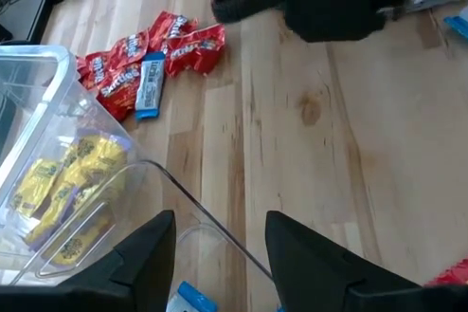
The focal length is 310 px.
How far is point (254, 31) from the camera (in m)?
0.361
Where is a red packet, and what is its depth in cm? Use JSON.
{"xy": [197, 47], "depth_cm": 36.3}
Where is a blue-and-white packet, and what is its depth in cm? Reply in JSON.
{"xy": [190, 307], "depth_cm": 24.5}
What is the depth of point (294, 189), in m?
0.264
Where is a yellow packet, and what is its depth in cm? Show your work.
Location: (28, 195)
Opposite edges: (18, 212), (51, 160)
Apparent span = √((51 − 18)² + (212 − 160)²) = 62 px
Actual span ≈ 7.9 cm
Distance from the camera = focal length × actual span ÷ apparent span = 310 × 7.9 ÷ 62 = 39.5 cm
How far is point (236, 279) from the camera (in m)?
0.254
